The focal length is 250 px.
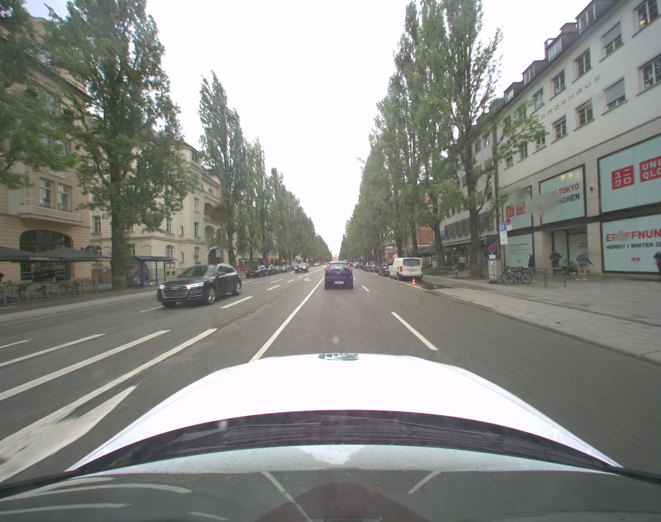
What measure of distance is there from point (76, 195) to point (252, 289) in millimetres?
20177

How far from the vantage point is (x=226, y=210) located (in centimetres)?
3757

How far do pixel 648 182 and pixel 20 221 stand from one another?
4105 cm

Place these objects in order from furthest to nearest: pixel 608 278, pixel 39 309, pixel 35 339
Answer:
1. pixel 608 278
2. pixel 39 309
3. pixel 35 339

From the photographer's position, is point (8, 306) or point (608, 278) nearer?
point (8, 306)

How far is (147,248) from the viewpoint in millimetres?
31380

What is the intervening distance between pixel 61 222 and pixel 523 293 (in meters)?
32.4

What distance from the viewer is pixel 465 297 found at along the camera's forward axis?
386 inches

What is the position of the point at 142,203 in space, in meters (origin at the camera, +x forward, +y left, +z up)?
(19.29, 15.03, 4.32)

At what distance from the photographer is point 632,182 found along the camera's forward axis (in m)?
14.3

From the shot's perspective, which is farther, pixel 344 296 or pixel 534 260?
pixel 534 260

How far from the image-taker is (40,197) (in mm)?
19095

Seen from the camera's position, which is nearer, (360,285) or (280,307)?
(280,307)

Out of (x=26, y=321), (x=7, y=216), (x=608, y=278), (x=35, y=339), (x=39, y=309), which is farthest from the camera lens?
(x=7, y=216)

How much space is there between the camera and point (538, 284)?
43.3 feet

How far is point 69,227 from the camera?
70.7 feet

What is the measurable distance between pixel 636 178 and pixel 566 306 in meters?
13.6

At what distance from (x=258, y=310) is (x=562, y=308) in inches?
357

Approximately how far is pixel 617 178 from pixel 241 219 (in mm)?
38417

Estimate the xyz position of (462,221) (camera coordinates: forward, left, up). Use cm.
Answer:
(3312, -1705, 501)

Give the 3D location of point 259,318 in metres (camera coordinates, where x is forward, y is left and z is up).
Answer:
(6.80, 2.08, -1.59)

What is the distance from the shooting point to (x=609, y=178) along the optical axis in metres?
15.5

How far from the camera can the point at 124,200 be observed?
762 inches
